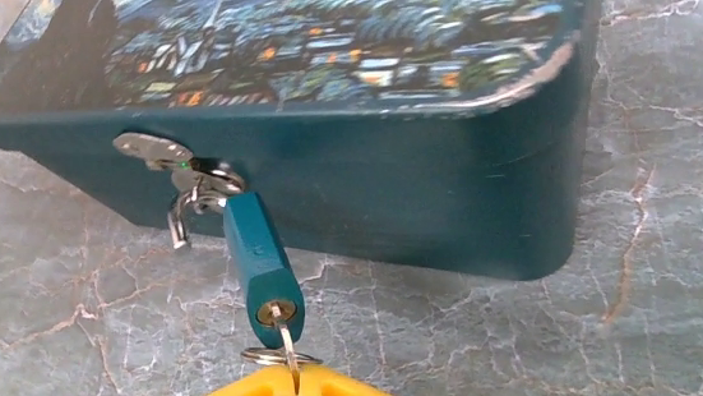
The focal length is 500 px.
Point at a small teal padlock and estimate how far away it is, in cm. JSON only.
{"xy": [267, 277], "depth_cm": 9.5}
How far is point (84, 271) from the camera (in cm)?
20.7
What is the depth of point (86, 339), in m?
0.19
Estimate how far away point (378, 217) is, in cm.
12.0
